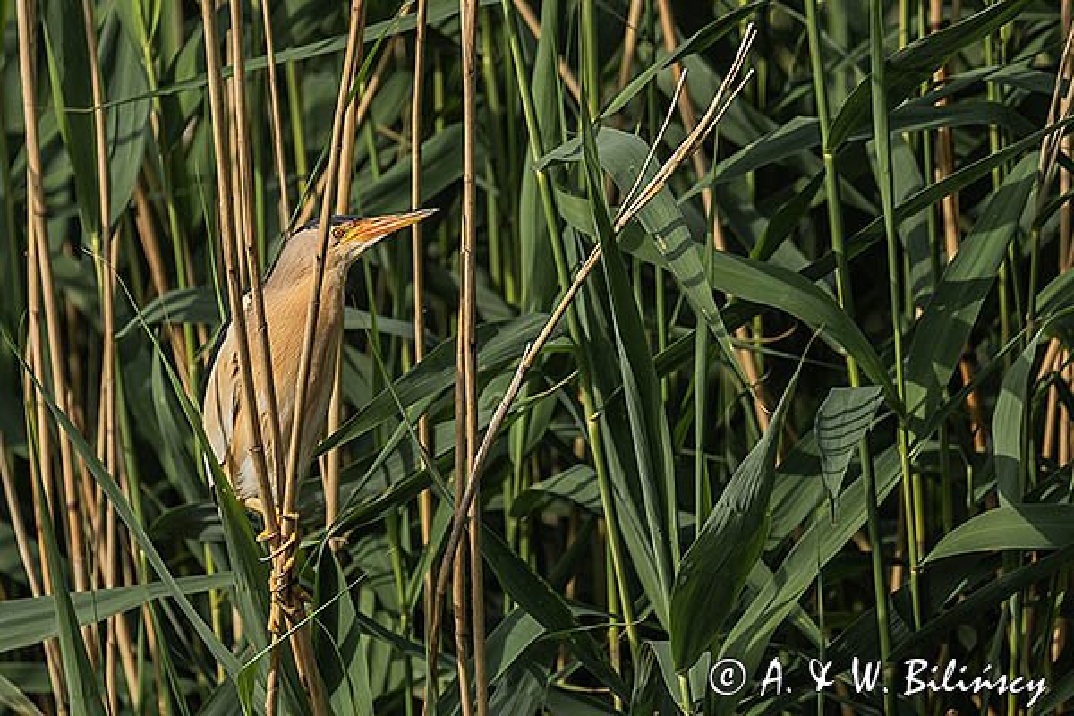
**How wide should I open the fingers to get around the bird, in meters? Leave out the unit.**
0.07

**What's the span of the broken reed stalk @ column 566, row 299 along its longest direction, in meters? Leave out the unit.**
0.39

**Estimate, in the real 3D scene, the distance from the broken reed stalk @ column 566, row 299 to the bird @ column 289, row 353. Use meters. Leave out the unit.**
0.37

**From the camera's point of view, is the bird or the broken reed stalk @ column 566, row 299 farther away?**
bird

